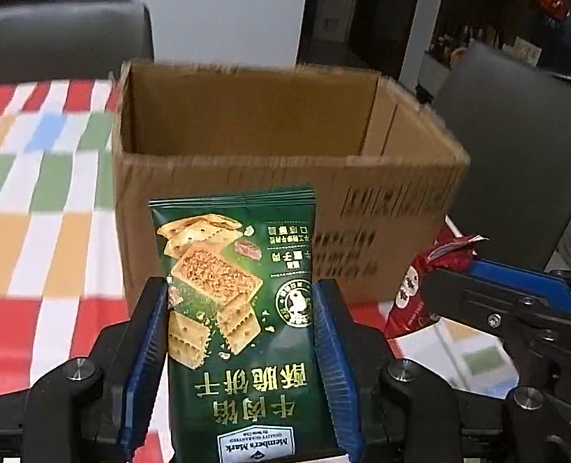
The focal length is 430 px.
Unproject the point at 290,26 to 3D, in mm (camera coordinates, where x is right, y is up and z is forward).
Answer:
(30, 719, 1390)

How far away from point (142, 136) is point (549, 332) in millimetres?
339

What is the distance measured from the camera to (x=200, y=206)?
0.419 ft

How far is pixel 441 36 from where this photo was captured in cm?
230.1

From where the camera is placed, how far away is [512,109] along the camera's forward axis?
2.331 feet

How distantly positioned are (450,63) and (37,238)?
2.34m

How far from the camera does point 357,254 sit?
12.09 inches

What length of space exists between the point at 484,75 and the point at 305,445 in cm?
83.7

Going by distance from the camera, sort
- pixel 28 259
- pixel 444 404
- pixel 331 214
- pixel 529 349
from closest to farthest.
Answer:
1. pixel 444 404
2. pixel 529 349
3. pixel 331 214
4. pixel 28 259

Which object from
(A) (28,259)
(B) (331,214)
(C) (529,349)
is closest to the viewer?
(C) (529,349)

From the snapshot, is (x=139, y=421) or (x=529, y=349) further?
(x=529, y=349)

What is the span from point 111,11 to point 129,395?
79.6 cm

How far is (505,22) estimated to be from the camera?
229.5 cm

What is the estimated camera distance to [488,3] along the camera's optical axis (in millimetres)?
2206

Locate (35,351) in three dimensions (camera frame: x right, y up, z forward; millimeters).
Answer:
(-181, -95, 271)

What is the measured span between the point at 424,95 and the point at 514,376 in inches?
97.50

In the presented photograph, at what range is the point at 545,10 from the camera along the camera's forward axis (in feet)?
6.51

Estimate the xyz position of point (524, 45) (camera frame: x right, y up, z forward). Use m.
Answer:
(1.559, 1.114, 2.239)

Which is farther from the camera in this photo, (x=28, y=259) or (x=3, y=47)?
(x=3, y=47)

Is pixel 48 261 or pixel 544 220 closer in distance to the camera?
pixel 48 261

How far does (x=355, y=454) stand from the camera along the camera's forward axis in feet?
0.24

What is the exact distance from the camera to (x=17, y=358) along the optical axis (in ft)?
0.86

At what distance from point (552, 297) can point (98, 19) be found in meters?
0.81
